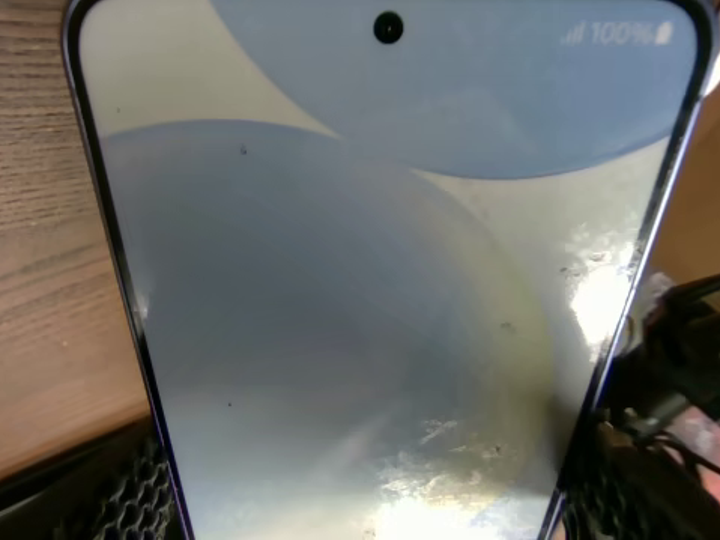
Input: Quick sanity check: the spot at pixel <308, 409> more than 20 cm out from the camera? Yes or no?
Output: no
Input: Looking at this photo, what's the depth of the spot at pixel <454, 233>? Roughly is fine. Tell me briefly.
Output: Estimated at 7 cm.
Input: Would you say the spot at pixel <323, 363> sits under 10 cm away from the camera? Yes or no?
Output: yes
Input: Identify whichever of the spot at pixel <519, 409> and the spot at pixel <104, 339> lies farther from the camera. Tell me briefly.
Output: I'd go with the spot at pixel <104, 339>.
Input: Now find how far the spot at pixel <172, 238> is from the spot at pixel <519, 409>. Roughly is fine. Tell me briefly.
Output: That's roughly 6 cm.
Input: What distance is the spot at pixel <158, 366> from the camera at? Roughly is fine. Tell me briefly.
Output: It's about 8 cm away.
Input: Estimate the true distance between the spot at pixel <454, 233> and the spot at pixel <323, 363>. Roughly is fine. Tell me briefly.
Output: I'd say 3 cm.
